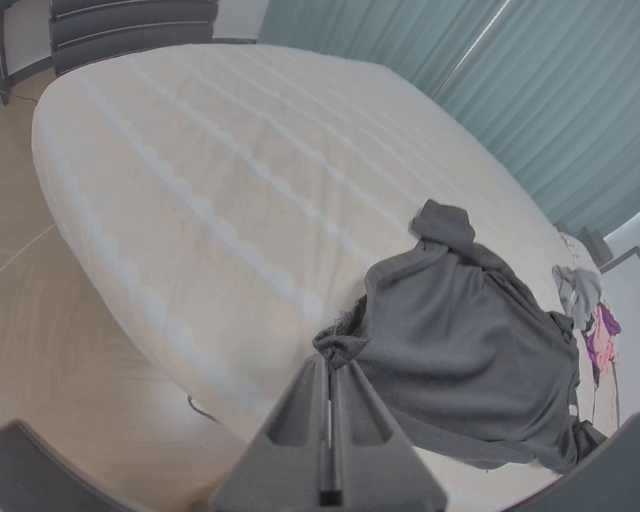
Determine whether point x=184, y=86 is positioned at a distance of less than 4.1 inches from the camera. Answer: nope
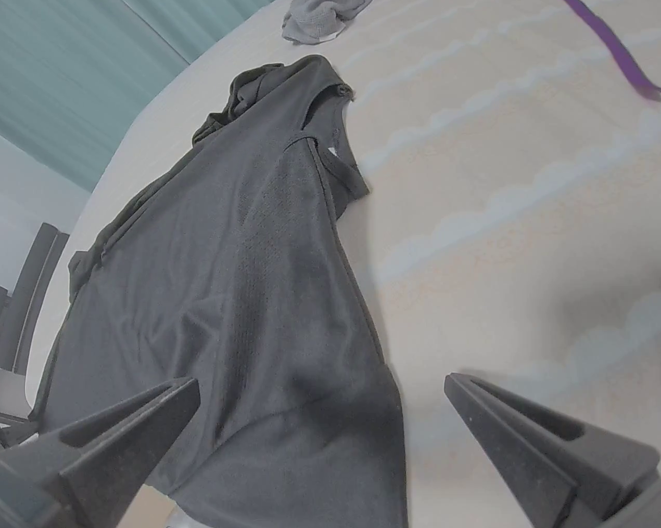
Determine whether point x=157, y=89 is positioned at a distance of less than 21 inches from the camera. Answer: nope
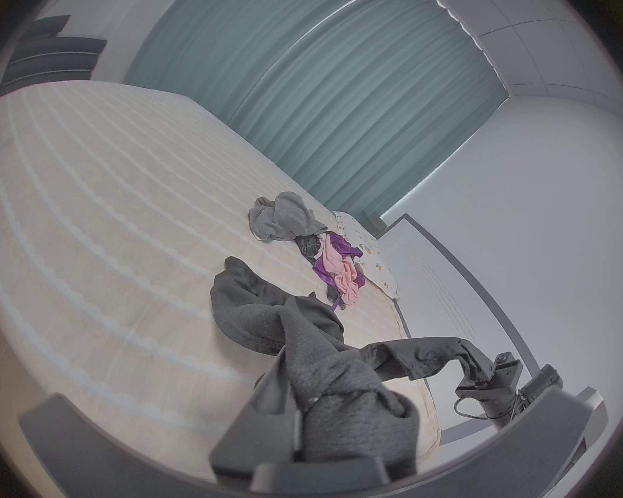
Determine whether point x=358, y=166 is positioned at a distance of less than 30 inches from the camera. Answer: nope
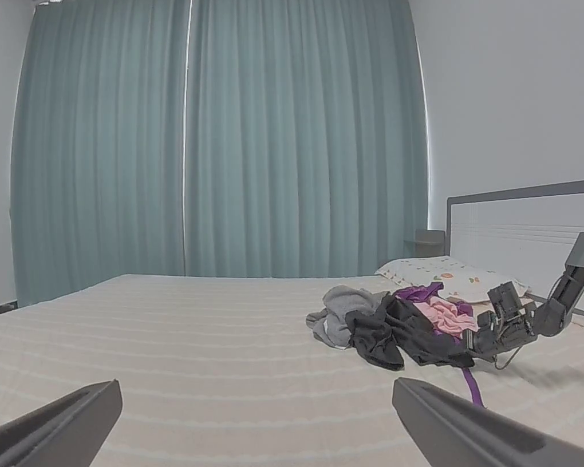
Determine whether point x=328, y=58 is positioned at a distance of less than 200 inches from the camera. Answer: yep
